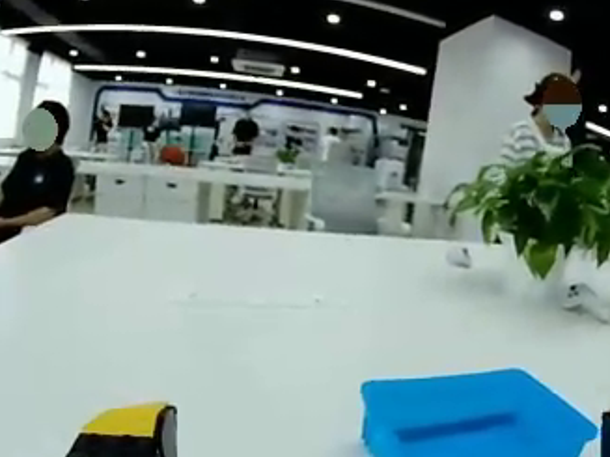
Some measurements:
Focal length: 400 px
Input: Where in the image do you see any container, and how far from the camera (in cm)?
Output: 474,437, 29.5 centimetres
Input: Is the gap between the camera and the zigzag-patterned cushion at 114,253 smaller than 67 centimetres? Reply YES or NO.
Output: Zigzag-patterned cushion not visible.
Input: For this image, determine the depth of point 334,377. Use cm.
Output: 40.8 centimetres.
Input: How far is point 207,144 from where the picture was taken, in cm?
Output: 526.9 centimetres.
